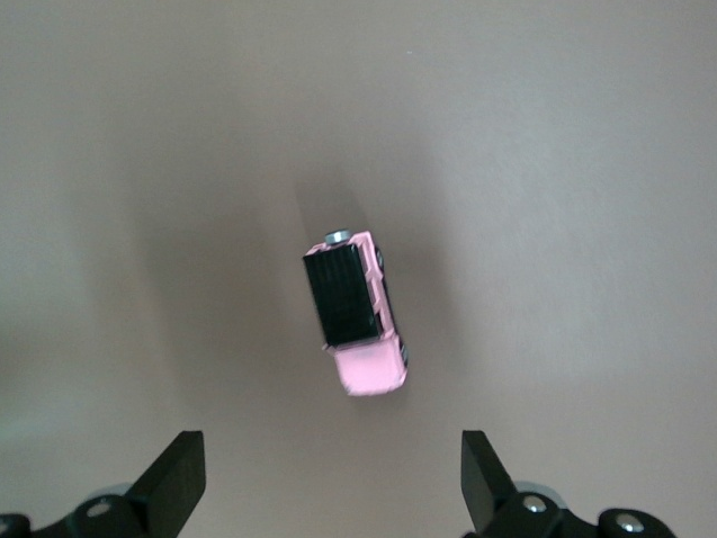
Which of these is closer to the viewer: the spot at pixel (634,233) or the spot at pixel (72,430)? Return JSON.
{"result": "spot at pixel (634,233)"}
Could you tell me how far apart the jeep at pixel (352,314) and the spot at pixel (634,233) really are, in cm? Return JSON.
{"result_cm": 19.5}
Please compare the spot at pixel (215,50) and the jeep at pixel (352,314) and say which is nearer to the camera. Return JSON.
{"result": "jeep at pixel (352,314)"}
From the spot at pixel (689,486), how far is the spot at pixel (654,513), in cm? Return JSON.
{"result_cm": 3.1}
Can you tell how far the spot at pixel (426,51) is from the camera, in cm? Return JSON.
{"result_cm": 30.1}
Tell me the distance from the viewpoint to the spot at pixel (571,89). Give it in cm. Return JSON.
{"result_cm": 28.4}
